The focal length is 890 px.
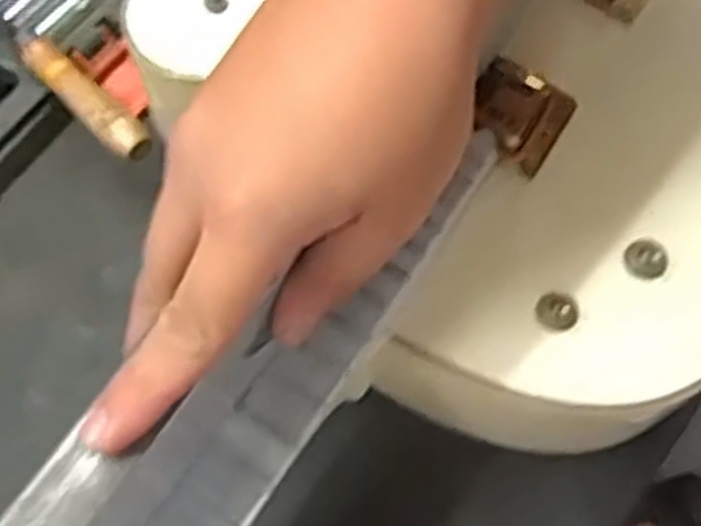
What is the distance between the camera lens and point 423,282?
361mm

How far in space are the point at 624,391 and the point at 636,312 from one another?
0.035m

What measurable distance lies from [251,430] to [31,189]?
0.235 m

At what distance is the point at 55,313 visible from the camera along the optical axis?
0.498m

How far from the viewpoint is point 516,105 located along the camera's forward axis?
1.270 feet

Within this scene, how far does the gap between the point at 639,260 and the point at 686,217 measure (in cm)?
3.3

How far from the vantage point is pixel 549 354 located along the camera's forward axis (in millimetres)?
352

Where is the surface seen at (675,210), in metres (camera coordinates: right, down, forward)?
(0.142, -0.022, 0.381)

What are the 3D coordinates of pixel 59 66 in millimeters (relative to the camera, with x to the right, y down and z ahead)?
(-150, -101, 481)

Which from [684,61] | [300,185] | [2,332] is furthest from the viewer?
[2,332]

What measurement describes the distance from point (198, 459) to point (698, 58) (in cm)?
28.2

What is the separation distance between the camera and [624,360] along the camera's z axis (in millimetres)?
351

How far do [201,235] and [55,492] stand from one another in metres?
0.095

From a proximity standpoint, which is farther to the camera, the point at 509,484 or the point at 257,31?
the point at 509,484

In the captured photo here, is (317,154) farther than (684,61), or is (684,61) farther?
(684,61)

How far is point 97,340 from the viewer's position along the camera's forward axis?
50.1 centimetres

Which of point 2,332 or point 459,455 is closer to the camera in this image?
point 459,455

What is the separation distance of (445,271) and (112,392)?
146 mm

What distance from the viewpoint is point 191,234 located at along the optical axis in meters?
0.283

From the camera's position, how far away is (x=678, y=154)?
1.281 ft

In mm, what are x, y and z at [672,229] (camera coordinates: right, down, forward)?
(139, -14, 377)

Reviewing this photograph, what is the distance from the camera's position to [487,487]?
43.1 cm

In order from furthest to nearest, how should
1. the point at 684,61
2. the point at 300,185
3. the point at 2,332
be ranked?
the point at 2,332, the point at 684,61, the point at 300,185
